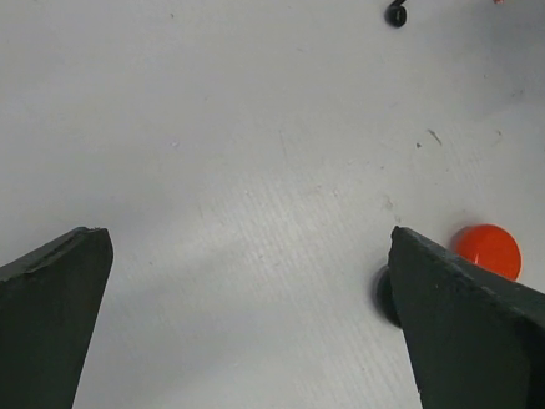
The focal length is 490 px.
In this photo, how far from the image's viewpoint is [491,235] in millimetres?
365

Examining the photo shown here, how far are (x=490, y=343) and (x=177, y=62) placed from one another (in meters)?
0.307

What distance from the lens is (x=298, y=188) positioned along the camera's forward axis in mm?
357

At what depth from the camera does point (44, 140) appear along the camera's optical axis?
1.053ft

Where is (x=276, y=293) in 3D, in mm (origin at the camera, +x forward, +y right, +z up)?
(345, 2, -62)

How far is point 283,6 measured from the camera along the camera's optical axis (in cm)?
36.9

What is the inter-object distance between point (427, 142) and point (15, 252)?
0.306m

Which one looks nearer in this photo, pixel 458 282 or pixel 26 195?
pixel 458 282

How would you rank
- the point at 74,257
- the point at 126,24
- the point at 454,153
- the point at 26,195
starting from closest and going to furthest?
the point at 74,257 → the point at 26,195 → the point at 126,24 → the point at 454,153

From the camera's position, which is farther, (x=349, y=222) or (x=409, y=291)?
(x=349, y=222)

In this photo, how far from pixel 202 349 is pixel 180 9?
0.244 meters

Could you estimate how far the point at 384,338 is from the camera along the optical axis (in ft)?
1.178

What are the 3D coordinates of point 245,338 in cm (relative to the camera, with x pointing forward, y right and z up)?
(33.7, -1.9, -9.1)

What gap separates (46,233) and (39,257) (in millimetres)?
226

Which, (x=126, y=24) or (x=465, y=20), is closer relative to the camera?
(x=126, y=24)

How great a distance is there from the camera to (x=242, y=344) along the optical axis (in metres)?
0.336

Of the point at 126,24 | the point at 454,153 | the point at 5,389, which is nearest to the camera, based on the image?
the point at 5,389

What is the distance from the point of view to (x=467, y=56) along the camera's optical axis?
40.0 cm

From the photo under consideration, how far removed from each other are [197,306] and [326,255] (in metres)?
0.098

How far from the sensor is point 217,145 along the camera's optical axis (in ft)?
1.138

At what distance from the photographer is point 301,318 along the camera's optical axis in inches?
13.67

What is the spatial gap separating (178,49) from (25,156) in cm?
13.1

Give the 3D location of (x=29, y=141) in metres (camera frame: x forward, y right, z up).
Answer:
(0.319, -0.164, 0.042)
